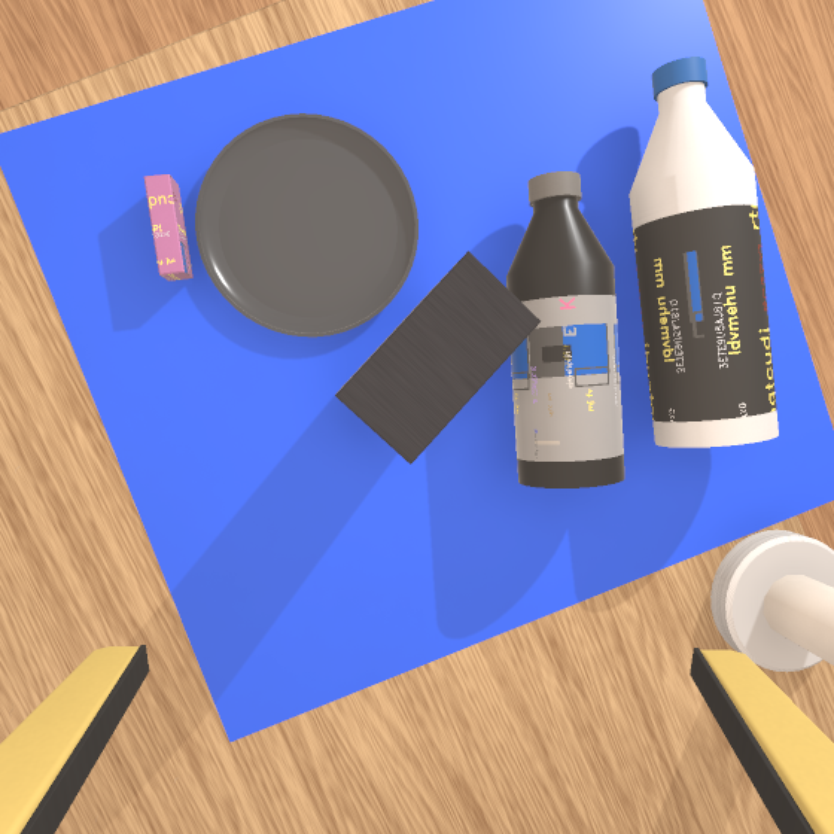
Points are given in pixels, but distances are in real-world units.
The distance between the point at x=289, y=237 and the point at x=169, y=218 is 68 mm.
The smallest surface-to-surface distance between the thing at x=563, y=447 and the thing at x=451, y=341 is 13 mm.
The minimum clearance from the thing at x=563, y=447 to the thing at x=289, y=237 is 56 mm.
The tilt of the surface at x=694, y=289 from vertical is 56 degrees.
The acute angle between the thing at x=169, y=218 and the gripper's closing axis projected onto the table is 82 degrees.
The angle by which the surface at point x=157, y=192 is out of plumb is 90 degrees.
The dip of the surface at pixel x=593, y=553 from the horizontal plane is 0 degrees.
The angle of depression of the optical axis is 83 degrees.
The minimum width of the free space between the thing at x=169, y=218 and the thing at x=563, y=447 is 184 mm.
